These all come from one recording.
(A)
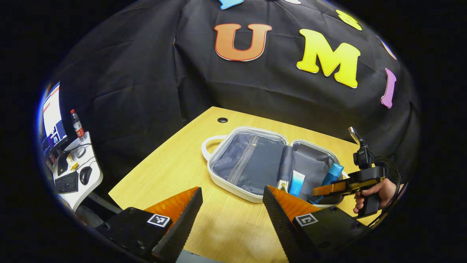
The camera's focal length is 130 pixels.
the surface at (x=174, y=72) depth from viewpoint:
65.5 centimetres.
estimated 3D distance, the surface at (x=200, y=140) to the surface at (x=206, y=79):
42.2 centimetres.
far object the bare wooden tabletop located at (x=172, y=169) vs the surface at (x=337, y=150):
The surface at (x=337, y=150).
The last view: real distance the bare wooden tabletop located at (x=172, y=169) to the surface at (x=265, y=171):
27.2 centimetres.
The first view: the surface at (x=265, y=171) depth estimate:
31.5 centimetres.
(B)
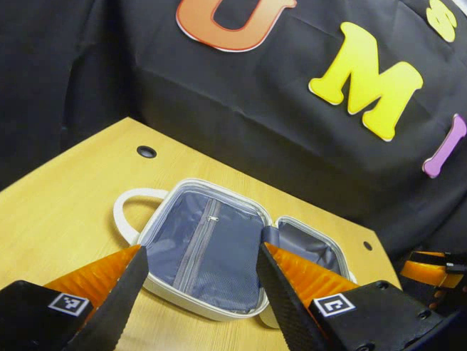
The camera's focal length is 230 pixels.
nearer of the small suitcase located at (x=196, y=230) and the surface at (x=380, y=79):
The small suitcase located at (x=196, y=230).
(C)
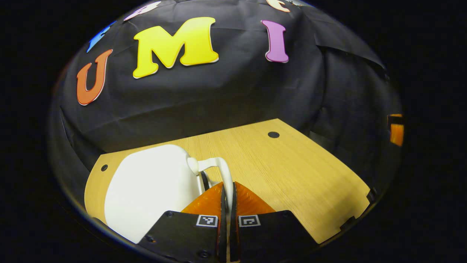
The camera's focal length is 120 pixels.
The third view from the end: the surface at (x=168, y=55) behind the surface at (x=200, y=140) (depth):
9.3 centimetres.
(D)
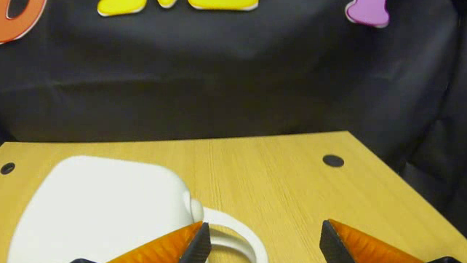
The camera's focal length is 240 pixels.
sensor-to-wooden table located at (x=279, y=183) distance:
43.0 centimetres.
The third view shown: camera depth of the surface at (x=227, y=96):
46.5 centimetres.
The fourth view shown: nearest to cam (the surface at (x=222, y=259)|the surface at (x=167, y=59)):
The surface at (x=222, y=259).
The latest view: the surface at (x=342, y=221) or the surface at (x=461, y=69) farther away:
The surface at (x=461, y=69).
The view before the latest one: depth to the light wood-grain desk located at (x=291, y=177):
29.7 centimetres.
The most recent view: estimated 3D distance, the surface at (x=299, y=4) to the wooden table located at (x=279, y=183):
43.6 centimetres.
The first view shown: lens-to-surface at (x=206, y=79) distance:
65.8 centimetres.
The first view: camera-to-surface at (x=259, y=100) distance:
63.6 centimetres.
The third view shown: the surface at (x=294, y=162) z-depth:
35.0 centimetres.
